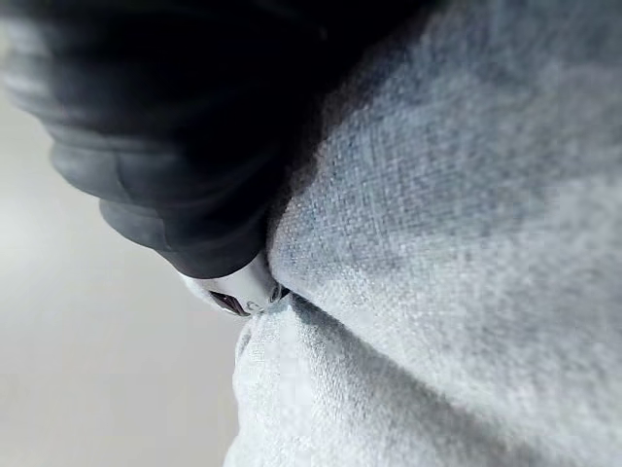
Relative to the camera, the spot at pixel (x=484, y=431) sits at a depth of 47mm.
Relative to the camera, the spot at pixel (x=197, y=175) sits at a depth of 50mm.
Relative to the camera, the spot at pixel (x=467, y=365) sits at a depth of 47mm.
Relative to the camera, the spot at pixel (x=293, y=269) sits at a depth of 74mm.
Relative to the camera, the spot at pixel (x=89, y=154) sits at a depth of 47mm.
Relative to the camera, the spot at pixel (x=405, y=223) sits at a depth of 47mm.
